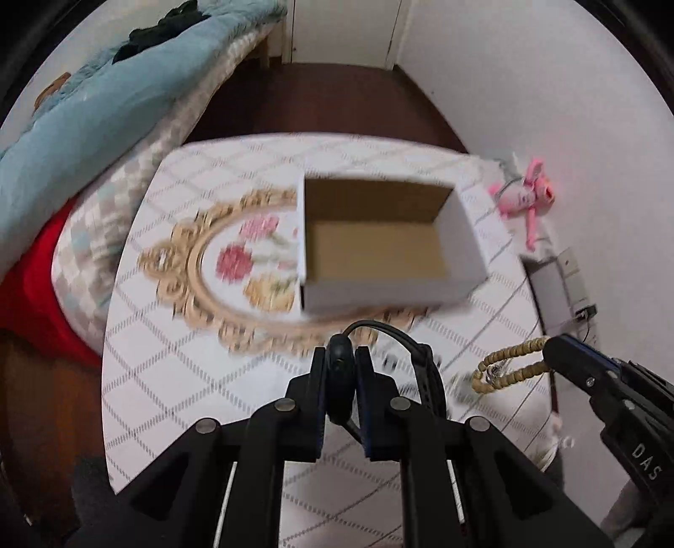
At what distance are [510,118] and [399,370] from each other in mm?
1067

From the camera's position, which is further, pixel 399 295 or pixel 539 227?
pixel 539 227

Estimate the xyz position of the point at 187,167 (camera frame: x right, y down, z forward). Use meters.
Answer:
(-0.233, -0.181, 0.316)

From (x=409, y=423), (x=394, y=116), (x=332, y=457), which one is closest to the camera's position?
(x=409, y=423)

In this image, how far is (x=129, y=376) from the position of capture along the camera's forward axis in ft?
0.640

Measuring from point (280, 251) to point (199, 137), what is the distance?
1.153 m

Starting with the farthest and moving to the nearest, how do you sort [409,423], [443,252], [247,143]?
[247,143] > [443,252] > [409,423]

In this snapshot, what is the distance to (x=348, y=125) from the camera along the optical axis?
1.103 metres

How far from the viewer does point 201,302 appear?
0.794ft

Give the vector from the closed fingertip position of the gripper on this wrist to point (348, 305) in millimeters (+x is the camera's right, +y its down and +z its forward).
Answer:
(9, -16, 124)

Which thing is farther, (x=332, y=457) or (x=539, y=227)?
(x=539, y=227)

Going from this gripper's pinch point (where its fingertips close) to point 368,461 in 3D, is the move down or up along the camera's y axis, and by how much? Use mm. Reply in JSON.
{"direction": "down", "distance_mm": 128}

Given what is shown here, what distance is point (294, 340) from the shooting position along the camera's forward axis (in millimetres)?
240

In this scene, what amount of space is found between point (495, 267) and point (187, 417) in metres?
0.406

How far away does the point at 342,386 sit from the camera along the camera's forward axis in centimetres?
9.4

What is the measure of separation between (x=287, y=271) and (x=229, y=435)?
216 mm

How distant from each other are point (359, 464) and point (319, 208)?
273mm

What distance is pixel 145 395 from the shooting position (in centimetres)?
19.2

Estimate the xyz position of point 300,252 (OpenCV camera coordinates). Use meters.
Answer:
(-0.030, -0.026, 0.198)

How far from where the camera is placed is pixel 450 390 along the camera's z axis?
23.6cm

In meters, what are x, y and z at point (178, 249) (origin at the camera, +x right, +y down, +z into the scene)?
(-0.191, -0.043, 0.261)

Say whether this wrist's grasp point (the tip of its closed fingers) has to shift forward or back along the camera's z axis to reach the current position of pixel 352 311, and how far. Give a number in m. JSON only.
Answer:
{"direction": "forward", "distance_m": 0.128}

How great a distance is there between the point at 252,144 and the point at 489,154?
102.0 centimetres

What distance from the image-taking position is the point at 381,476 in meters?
0.194

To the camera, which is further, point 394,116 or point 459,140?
point 394,116

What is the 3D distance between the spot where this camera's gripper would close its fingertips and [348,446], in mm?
134

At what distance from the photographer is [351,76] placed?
1.423 meters
